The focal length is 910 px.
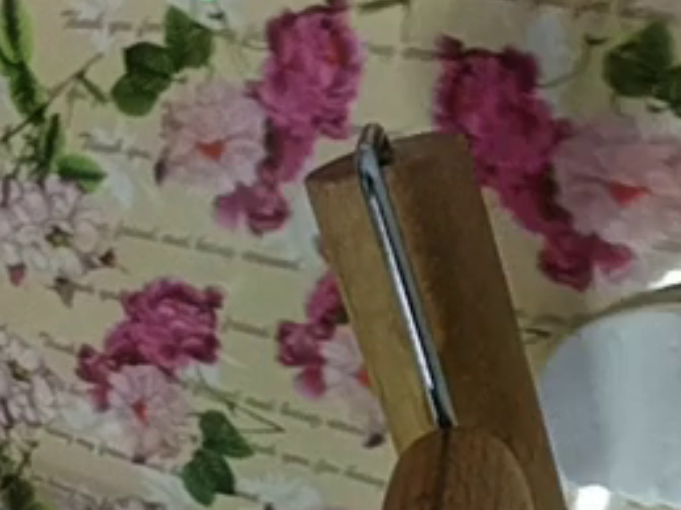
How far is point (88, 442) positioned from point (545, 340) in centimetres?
16.2

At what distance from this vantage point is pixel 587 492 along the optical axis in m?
0.23

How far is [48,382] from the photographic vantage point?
0.29m

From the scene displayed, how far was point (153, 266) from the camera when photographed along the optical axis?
26.1 centimetres

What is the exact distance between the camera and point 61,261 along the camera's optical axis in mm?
275

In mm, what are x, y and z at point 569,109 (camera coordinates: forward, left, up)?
(201, -51, 34)

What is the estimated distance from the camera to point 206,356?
26.1 centimetres

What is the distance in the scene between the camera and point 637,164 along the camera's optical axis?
198 mm

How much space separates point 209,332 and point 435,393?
0.417ft

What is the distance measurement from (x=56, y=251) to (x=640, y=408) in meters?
0.18

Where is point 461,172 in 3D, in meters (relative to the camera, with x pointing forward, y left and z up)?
(0.157, -0.021, 0.015)

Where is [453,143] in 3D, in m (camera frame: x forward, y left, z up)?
(0.160, -0.020, 0.020)

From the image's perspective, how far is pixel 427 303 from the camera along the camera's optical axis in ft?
0.48

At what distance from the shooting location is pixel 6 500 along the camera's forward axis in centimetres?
31.4

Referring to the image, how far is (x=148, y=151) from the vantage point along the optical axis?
0.25m
